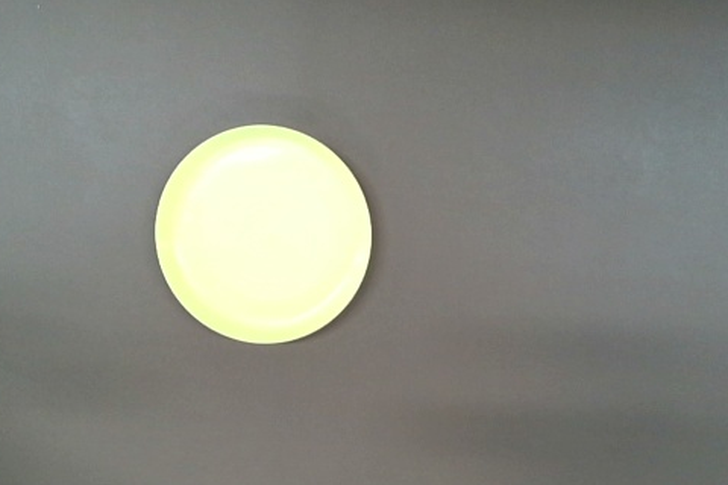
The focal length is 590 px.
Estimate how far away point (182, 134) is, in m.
0.509
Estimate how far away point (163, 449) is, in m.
0.559
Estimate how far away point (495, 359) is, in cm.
52.1
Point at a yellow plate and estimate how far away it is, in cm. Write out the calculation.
Position in the image: (261, 219)
Edge pixels: (186, 157), (340, 311)
Size in pixels = sqrt((340 - 186)^2 + (311 - 157)^2) = 218 px
Physical size ≈ 18.6 cm
Depth = focal length * physical size / size in pixels = 590 * 18.6 / 218 = 50.3 cm
